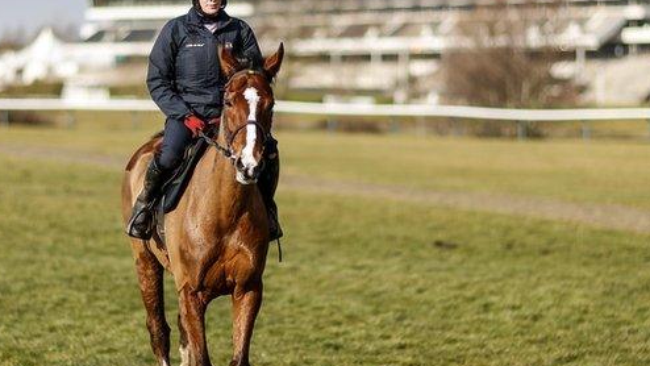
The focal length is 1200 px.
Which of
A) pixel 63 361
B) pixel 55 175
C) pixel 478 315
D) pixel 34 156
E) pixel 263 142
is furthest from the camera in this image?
pixel 34 156

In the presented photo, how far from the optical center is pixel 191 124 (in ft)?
25.1

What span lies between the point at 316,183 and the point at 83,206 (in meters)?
7.10

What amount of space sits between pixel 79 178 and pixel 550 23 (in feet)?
145

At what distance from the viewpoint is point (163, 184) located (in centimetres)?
791

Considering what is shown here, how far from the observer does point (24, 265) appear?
15.5 meters

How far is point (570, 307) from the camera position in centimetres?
1312

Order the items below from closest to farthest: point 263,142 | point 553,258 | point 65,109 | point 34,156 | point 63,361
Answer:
1. point 263,142
2. point 63,361
3. point 553,258
4. point 34,156
5. point 65,109

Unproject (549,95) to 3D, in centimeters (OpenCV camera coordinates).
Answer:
(1087, -424, 5796)

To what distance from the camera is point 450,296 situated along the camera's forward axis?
13.8 m

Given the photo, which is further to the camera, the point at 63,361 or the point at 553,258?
the point at 553,258

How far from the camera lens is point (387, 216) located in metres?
21.4

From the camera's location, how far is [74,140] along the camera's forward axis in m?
42.3

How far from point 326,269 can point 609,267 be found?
12.3ft

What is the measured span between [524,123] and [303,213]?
2518 centimetres

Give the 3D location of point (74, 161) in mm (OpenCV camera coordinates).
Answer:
(-6813, -589, 32798)

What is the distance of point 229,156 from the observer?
6.97 m

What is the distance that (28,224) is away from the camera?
1934cm

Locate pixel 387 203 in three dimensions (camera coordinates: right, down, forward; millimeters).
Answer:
(1218, 398, 23366)

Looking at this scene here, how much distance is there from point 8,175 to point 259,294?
21.5 meters

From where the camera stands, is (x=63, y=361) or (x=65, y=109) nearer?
(x=63, y=361)

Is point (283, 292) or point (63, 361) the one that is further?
point (283, 292)

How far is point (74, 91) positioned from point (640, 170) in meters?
49.5
